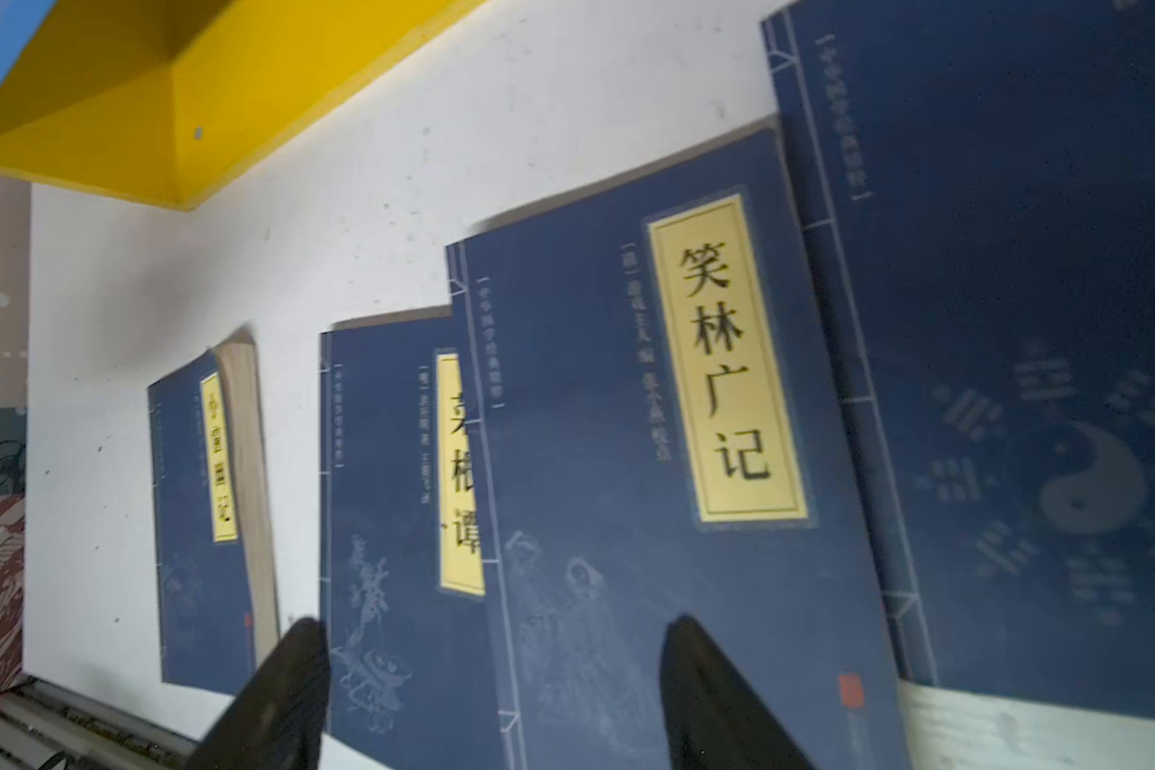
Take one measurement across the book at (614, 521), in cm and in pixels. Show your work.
Real span ≈ 12.7 cm
Opposite edges: (483, 545), (853, 480)
Span in pixels = √((853 − 483)² + (545 − 480)²) = 376 px
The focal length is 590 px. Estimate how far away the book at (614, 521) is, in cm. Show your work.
Distance from the camera = focal length × real span / span in pixels = 590 × 12.7 / 376 = 19.9 cm
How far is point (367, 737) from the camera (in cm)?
27.1
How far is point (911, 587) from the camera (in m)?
0.157
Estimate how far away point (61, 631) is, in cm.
51.4
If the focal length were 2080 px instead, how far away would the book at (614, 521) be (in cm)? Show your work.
Distance from the camera = focal length × real span / span in pixels = 2080 × 12.7 / 376 = 70.3 cm
